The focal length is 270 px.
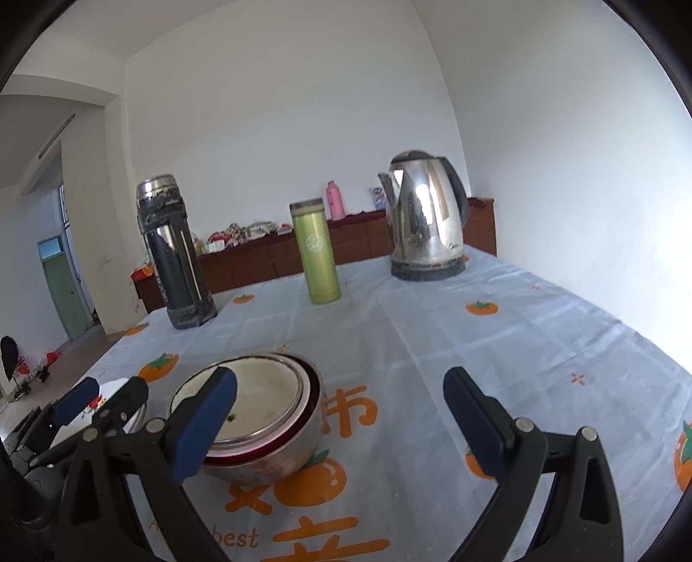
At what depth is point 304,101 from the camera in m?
2.032

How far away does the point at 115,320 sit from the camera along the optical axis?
276.4 centimetres

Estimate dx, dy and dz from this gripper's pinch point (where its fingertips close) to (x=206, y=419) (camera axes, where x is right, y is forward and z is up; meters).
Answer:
(-0.049, -0.048, -0.009)

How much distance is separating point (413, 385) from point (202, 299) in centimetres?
45.0

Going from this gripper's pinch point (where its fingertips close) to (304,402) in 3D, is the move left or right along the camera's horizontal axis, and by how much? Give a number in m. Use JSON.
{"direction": "left", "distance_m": 0.024}

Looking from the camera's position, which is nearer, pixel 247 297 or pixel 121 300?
pixel 247 297

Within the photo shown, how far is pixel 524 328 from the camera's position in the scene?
269 millimetres

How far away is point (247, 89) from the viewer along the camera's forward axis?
6.375 ft

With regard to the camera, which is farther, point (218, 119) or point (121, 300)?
point (121, 300)

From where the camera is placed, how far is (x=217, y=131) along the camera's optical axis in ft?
6.871

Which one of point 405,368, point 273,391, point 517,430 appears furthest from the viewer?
point 405,368

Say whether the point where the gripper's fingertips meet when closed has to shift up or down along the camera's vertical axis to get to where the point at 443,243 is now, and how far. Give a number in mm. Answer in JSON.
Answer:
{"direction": "up", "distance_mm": 136}

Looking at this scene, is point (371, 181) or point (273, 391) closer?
point (273, 391)

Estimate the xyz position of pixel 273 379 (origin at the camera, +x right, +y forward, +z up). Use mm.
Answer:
(-55, 212, -71)

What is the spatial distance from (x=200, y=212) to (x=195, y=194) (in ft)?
0.690

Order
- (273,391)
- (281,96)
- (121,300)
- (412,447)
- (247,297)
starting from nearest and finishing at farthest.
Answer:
(412,447) < (273,391) < (247,297) < (281,96) < (121,300)

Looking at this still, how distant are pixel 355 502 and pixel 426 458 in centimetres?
6.1

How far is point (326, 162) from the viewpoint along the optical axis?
226.5 cm

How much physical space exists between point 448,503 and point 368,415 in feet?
0.358

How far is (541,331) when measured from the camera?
252 millimetres

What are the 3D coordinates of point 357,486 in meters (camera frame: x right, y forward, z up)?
(0.014, 0.151, -0.134)

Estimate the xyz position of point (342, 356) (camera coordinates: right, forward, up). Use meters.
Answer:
(0.005, 0.312, -0.072)

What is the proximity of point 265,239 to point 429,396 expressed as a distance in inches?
84.58

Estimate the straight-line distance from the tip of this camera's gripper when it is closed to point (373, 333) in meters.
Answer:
0.223

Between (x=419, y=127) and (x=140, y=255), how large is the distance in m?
3.271

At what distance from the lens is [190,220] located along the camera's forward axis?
241.1 centimetres

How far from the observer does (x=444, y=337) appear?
0.984ft
